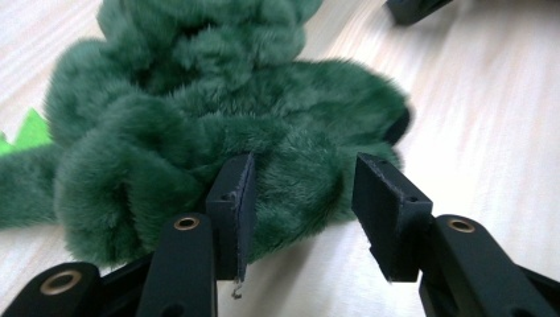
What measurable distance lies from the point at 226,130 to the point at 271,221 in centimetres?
3.4

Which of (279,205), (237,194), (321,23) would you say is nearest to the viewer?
(237,194)

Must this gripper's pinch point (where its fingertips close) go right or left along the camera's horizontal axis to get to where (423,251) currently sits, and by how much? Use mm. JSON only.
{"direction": "right", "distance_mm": 26}

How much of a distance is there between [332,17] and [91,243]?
0.602ft

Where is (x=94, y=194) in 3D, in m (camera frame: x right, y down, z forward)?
(-0.052, 0.010, 0.080)

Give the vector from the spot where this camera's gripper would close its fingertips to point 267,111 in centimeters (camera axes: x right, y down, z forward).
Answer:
(-1.5, -2.6, 0.0)

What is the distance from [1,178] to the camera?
98 mm

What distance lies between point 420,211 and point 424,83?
0.133 meters

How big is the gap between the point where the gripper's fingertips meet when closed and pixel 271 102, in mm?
33

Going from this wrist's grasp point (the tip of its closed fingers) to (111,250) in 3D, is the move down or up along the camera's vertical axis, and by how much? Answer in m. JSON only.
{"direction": "down", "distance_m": 0.020}

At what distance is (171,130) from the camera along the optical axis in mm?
89

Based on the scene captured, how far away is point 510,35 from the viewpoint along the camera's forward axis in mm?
201

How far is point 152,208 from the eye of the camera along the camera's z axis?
84 millimetres

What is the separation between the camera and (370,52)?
18.2cm

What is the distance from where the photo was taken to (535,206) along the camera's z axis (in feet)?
0.490

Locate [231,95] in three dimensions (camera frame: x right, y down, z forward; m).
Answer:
(-0.018, -0.024, 0.109)

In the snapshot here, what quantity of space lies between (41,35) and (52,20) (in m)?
0.012

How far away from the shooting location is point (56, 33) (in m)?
0.164

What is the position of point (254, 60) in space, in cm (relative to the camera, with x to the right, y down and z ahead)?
(-1.0, -3.9, 11.4)

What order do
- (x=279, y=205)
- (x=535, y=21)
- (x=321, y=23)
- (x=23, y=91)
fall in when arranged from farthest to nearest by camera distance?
(x=535, y=21)
(x=321, y=23)
(x=23, y=91)
(x=279, y=205)

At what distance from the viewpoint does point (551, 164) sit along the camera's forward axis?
161 mm

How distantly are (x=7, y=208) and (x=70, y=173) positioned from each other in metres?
0.046

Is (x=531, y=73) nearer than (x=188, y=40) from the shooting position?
No

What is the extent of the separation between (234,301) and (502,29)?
248 millimetres

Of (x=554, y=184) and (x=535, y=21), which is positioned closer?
(x=554, y=184)

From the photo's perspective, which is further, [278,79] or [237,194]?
[278,79]

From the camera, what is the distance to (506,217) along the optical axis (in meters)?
0.146
